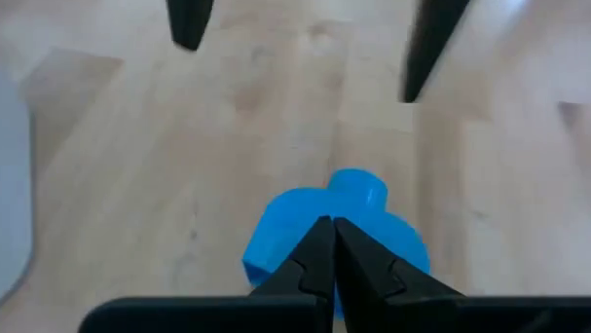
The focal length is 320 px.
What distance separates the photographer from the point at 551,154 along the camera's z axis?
7.03 inches

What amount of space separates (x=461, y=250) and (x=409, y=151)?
0.06 m

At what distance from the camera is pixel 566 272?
0.14m

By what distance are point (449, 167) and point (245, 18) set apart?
0.569ft

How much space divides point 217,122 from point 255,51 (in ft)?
0.21

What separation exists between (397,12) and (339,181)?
183mm

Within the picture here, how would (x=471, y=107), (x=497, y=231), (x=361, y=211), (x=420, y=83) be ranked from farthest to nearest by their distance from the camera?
(x=471, y=107) → (x=497, y=231) → (x=361, y=211) → (x=420, y=83)

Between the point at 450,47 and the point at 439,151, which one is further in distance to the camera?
the point at 450,47

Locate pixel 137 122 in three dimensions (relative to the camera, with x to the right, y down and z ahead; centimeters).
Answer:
(-8.7, -2.4, 17.6)

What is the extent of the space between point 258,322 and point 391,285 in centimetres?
3.5

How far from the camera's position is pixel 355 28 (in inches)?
9.17

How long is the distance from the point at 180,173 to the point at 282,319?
137mm

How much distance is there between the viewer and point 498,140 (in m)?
0.18

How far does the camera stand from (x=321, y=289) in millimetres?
60

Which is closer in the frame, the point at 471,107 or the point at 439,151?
the point at 439,151

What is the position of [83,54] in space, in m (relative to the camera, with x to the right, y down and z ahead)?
(-0.135, -0.072, 0.203)

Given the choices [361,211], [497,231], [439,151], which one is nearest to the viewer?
[361,211]

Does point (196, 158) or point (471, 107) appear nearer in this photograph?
point (196, 158)

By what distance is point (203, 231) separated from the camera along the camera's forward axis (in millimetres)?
143

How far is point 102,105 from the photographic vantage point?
18.1cm

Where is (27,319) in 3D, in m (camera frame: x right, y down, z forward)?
(-0.102, 0.059, 0.120)

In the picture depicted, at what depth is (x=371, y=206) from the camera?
0.12 meters

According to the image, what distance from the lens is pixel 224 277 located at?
0.13 metres
